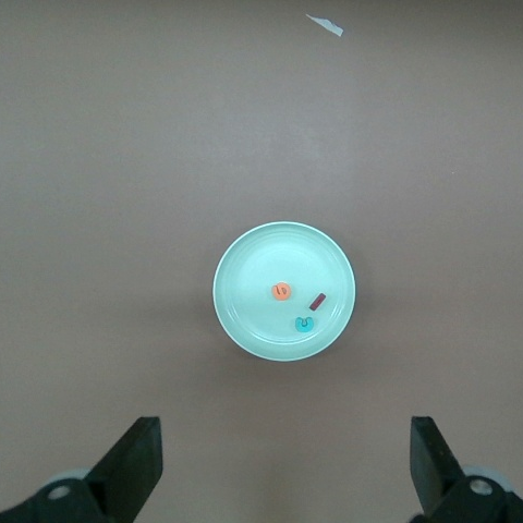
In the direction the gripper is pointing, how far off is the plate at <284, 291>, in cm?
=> 44.7 cm
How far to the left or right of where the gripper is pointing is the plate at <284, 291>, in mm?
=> Left: 32 mm
